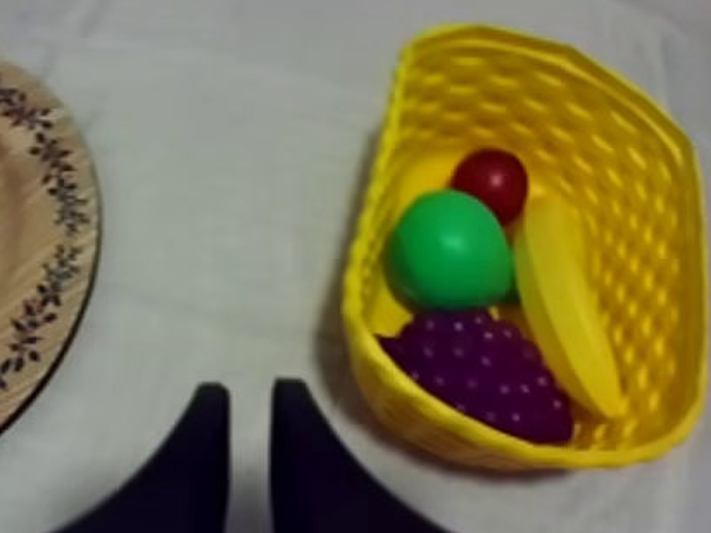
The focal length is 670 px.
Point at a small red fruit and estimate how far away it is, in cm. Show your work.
Pixel: (492, 180)
Endpoints: (464, 157), (525, 203)
Apparent span = √((525 - 464)² + (203 - 157)²) = 76 px
Actual span ≈ 4.3 cm
Distance from the camera = focal length · actual span / apparent span = 670 · 4.3 / 76 = 37.9 cm
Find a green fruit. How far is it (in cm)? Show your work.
Pixel: (449, 250)
Endpoints: (387, 254), (507, 244)
Apparent span = √((507 - 387)² + (254 - 244)²) = 120 px
Actual span ≈ 6.3 cm
Distance from the camera = focal length · actual span / apparent span = 670 · 6.3 / 120 = 35.2 cm
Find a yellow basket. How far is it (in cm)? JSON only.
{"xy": [644, 152], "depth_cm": 33.5}
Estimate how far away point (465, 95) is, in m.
0.36
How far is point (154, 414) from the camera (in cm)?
33.1
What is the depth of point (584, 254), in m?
0.38
